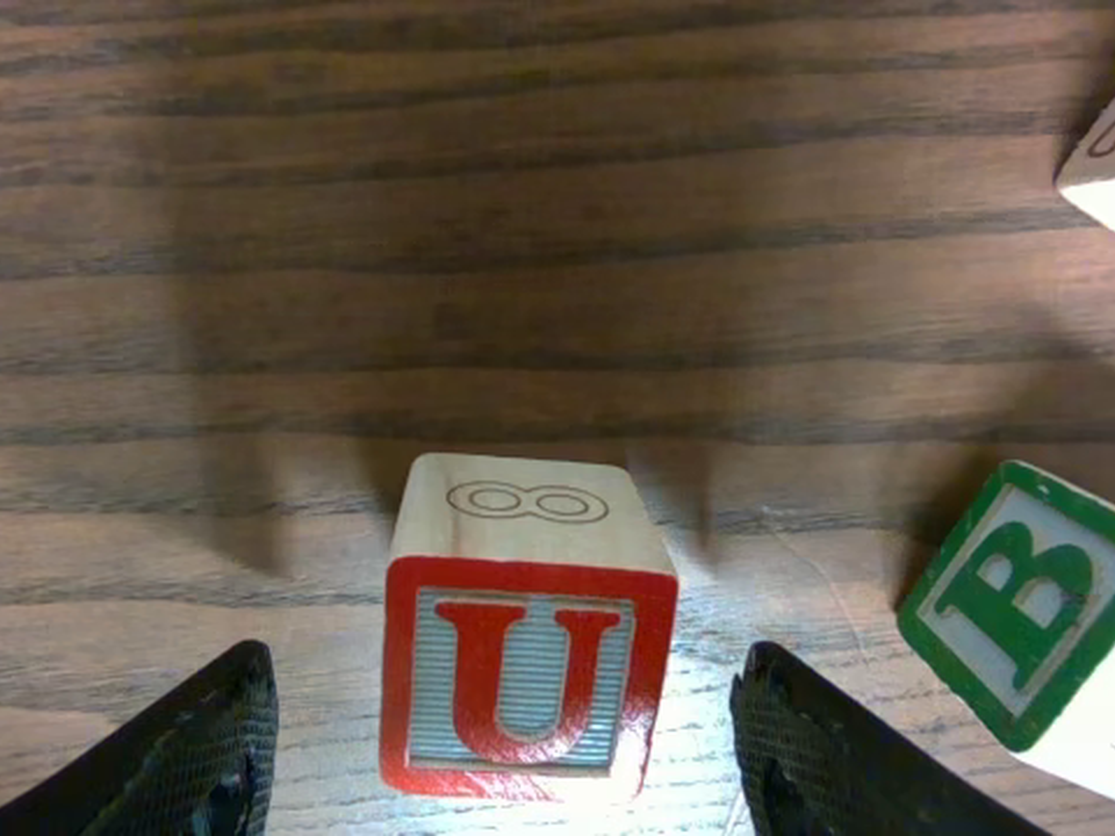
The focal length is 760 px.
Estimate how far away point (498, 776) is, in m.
0.081
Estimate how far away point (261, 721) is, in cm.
9.2
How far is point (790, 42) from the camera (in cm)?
8.9
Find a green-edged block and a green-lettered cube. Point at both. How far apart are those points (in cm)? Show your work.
Green-edged block: at (1018, 614), depth ≈ 9.2 cm
Green-lettered cube: at (1069, 614), depth ≈ 8.6 cm
Difference in the image plane ≈ 0.2 cm
Depth difference = 9.2 − 8.6 = 0.6 cm
Distance = √(difference in the image plane² + depth difference²) = √(0.2² + 0.6²) = 0.6 cm
